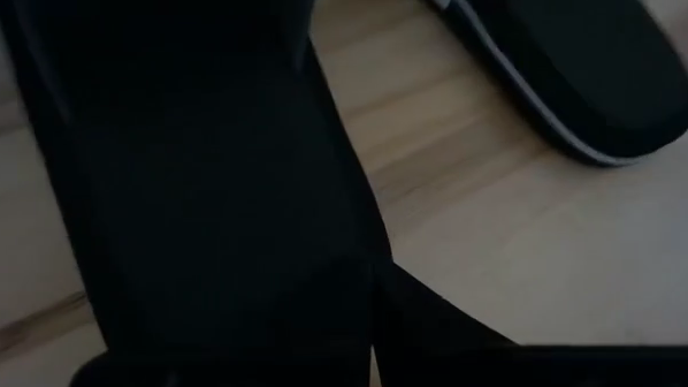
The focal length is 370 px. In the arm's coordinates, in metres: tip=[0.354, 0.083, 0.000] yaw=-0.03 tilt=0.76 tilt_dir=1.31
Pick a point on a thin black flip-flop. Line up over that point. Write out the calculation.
Thin black flip-flop: at (576, 52)
Spot straight below the gripper: (360, 276)
Offset right in the image ~ 0.089 m
Offset up in the image ~ 0.091 m
Image right, in the arm's axes = (cos(yaw), sin(yaw)) = (cos(-0.03), sin(-0.03)) = (1.000, -0.030)
Image up, in the arm's axes = (-sin(yaw), cos(yaw)) = (0.030, 1.000)
Move = offset right * image right + offset up * image up = 0.089 * (1.000, -0.030) + 0.091 * (0.030, 1.000) = (0.092, 0.088) m
Goal = tip + move = (0.354, 0.083) + (0.092, 0.088) = (0.446, 0.171) m
Length of the move = sqrt(0.092**2 + 0.088**2) = 0.127 m
Lined up before the move (within 0.02 m)? 0.127 >= 0.02, so no
